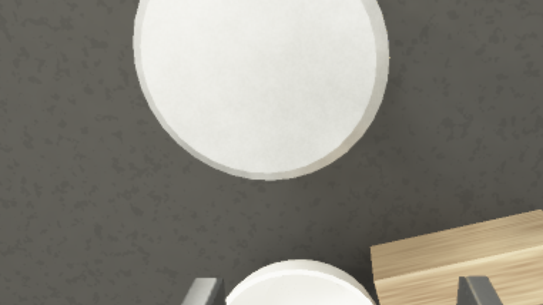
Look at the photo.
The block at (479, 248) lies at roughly 21.1cm from the camera.
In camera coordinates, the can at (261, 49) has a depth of 11.6cm.
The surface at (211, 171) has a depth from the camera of 25.4cm.
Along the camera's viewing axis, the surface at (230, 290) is 27.9cm out.
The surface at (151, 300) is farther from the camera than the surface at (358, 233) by 4.0cm.
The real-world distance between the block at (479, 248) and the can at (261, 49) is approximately 17.1cm.
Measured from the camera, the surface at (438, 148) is 22.5cm away.
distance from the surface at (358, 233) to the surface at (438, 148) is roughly 7.1cm
